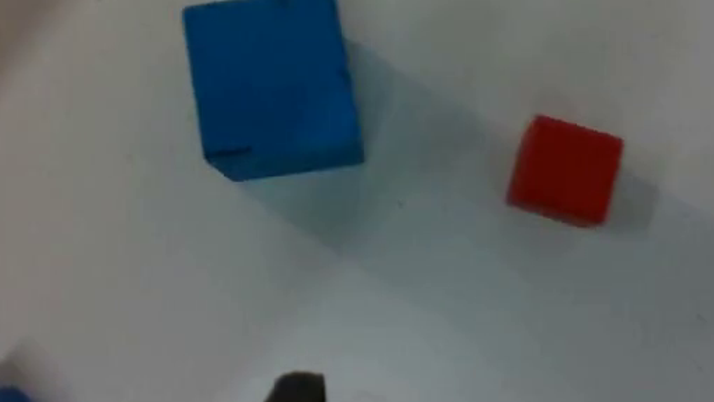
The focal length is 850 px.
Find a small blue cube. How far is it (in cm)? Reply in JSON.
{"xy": [269, 67], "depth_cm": 25.9}
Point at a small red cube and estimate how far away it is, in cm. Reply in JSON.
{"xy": [567, 163], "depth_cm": 27.9}
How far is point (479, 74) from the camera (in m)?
0.313
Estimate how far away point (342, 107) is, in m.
0.258
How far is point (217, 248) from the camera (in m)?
0.303
